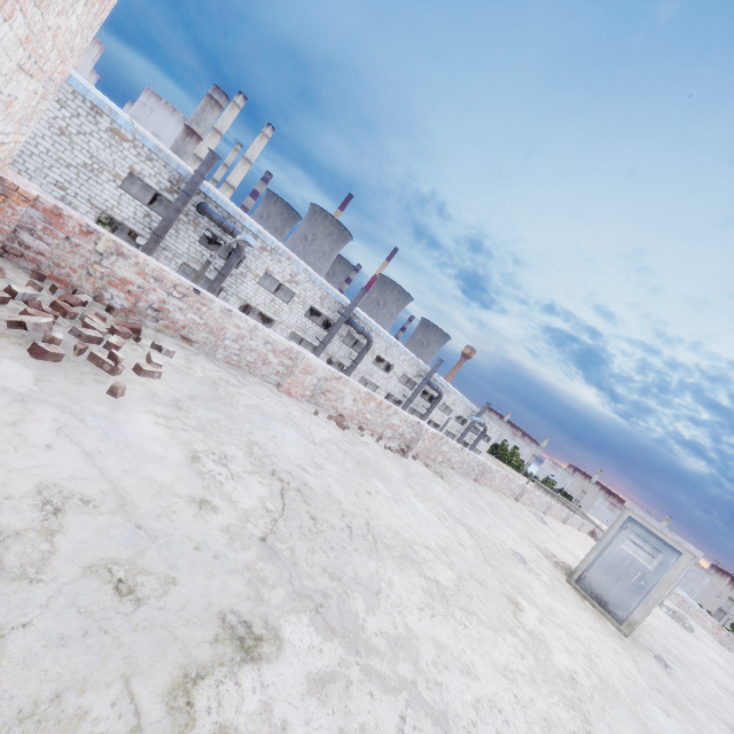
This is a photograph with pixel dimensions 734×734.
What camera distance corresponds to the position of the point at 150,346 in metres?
4.49

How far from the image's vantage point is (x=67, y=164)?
58.6 ft

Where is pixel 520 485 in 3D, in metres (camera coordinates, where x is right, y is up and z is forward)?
(6.52, -5.05, 15.62)

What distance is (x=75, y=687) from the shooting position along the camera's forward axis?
136 centimetres

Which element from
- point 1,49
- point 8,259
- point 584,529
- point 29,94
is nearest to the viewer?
point 1,49

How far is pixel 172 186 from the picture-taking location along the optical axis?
20.5 m

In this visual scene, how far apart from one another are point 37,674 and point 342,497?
127 inches

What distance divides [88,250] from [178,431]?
9.05ft

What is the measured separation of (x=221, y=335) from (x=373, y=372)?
2999 cm

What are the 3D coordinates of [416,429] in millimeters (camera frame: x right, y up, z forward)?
(1313, -1645, 9656)

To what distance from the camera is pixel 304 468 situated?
4395 mm

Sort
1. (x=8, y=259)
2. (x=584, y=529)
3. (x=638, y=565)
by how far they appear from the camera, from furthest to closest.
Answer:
(x=584, y=529), (x=638, y=565), (x=8, y=259)

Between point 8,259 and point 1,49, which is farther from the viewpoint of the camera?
point 8,259

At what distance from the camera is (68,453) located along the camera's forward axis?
89.5 inches

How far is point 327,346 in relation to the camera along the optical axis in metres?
31.2

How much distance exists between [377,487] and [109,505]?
3906 mm

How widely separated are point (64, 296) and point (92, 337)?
65 cm

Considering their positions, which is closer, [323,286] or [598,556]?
[598,556]

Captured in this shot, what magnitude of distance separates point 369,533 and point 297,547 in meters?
1.27

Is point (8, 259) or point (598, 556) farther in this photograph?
point (598, 556)

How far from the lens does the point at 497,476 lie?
13.9m

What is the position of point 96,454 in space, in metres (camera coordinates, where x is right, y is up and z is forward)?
(-1.78, -0.58, 2.42)

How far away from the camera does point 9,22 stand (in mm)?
1627
